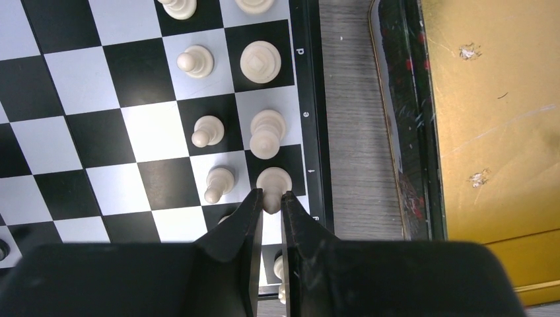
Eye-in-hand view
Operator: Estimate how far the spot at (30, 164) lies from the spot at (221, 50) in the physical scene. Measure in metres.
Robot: 0.132
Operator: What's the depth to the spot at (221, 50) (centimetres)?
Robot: 14.3
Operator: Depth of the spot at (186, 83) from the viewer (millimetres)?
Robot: 149
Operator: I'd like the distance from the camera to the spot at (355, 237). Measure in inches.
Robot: 7.7
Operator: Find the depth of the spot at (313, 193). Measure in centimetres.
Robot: 16.7
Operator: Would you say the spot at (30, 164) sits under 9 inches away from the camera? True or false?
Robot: true
